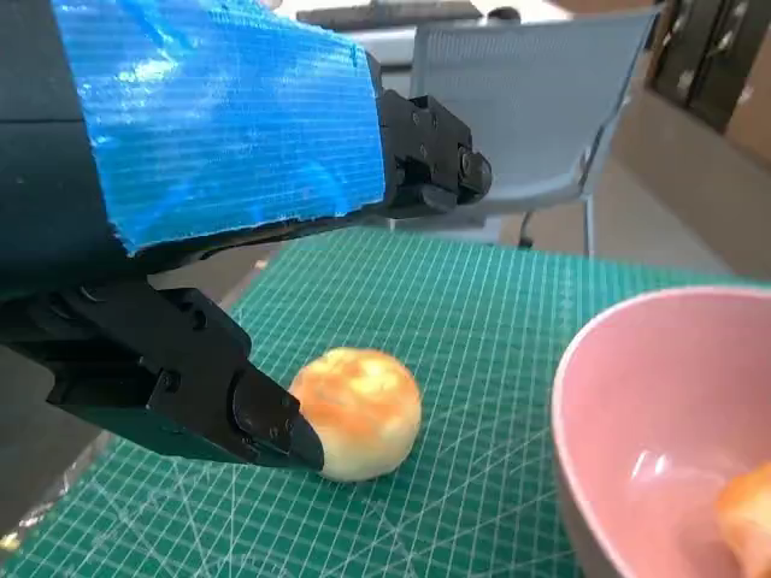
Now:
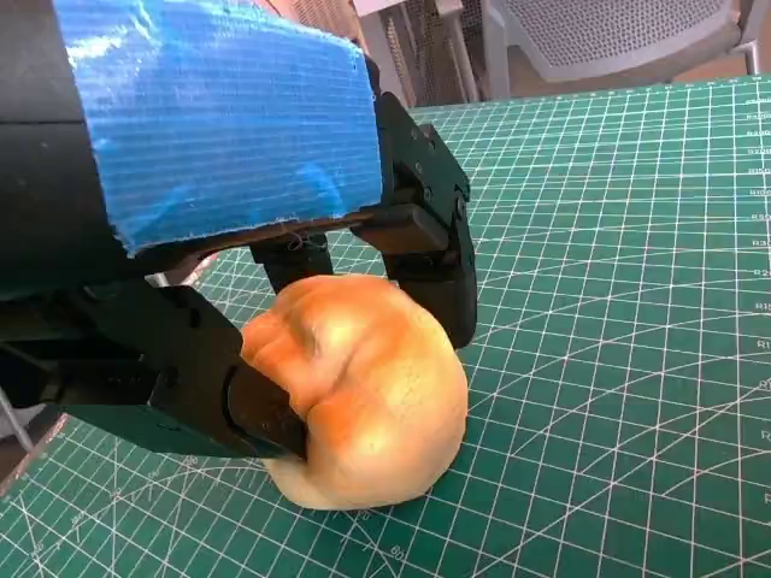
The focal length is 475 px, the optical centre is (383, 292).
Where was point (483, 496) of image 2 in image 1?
[425, 474]
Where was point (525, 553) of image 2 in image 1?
[446, 499]
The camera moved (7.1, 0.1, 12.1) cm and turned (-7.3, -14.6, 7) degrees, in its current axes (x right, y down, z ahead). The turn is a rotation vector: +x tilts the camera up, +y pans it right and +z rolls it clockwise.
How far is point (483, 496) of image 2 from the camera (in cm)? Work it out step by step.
Same point in image 1: (425, 474)
Lens distortion: small
With the camera's turn undone = (425, 474) rotated by (7.3, 14.6, -7) degrees = (567, 402)
Parallax in y = 402 - 496 = -94 px
Pixels from centre = 402 - 292 = 110 px
Depth = (focal length * move down - pixels from centre * move ahead) / parallax = (475 * 0.1 - 110 * 12.1) / (-94) = (47.5 - 1331) / (-94) = -1283.5 / (-94) = 13.7 cm
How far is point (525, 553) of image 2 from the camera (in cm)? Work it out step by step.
Same point in image 1: (446, 499)
Lens distortion: small
With the camera's turn undone = (446, 499) rotated by (7.3, 14.6, -7) degrees = (593, 426)
Parallax in y = 426 - 553 = -127 px
Pixels from centre = 426 - 292 = 134 px
Depth = (focal length * move down - pixels from centre * move ahead) / parallax = (475 * 0.1 - 134 * 12.1) / (-127) = (47.5 - 1621.4) / (-127) = -1573.9 / (-127) = 12.4 cm
